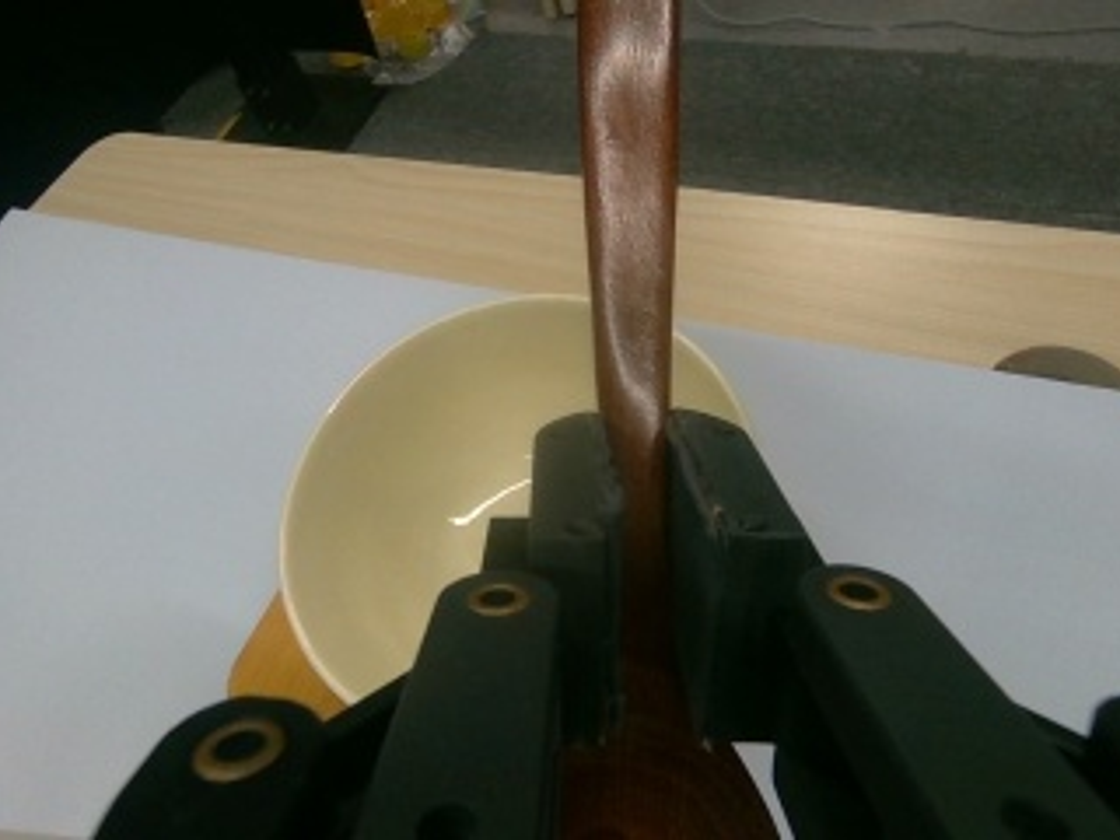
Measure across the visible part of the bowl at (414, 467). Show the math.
True span ≈ 11.0 cm
Edge pixels: (296, 632), (551, 299)
Span in the image = √((551 − 296)² + (632 − 299)²) = 419 px
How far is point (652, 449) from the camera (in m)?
0.098
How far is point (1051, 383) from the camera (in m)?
0.244
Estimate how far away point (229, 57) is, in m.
1.421
